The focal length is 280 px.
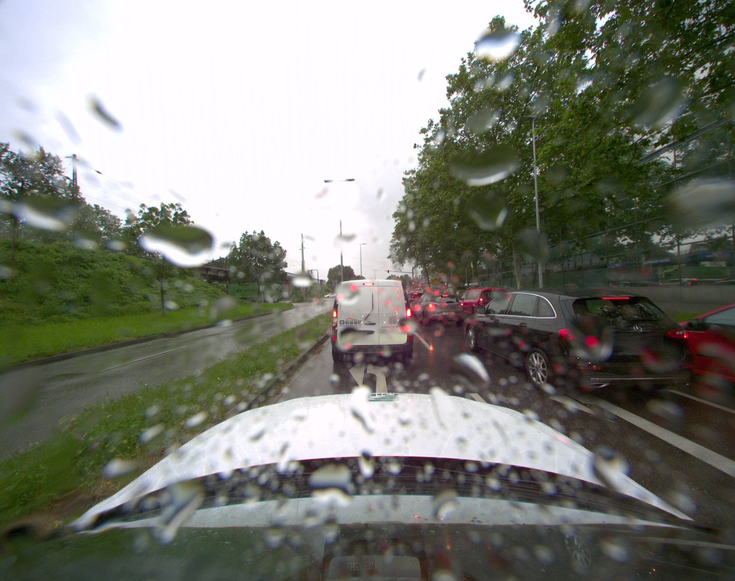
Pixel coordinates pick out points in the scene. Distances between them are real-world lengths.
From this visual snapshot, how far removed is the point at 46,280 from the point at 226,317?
10267 millimetres

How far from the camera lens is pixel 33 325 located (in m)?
12.7

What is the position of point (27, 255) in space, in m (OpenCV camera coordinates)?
(-23.08, -2.20, 18.41)

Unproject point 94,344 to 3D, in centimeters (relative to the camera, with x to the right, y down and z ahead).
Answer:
(-989, 195, 977)

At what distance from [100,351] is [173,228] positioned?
41.4ft

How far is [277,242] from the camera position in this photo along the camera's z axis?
32.3 m

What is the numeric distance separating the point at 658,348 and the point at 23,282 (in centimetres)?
2664

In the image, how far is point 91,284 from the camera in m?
18.2

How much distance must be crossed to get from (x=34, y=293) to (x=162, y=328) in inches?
335

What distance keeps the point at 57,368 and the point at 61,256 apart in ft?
60.1

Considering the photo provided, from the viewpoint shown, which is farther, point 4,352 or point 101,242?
point 101,242

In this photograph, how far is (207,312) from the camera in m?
22.1

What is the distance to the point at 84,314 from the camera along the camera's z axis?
50.7ft

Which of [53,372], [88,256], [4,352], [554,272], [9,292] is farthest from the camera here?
[554,272]

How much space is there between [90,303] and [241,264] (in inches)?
559

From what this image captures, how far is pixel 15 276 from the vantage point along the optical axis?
51.2 ft

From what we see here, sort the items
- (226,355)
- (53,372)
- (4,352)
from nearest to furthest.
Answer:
(226,355)
(4,352)
(53,372)

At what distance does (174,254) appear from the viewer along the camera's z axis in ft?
55.1

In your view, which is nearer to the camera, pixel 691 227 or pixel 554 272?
pixel 691 227

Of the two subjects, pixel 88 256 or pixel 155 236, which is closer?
pixel 155 236

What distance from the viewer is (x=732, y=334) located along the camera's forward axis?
379 cm

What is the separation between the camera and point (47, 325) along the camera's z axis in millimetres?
11895

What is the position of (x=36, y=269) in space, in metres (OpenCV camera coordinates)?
(-22.32, -1.26, 18.25)
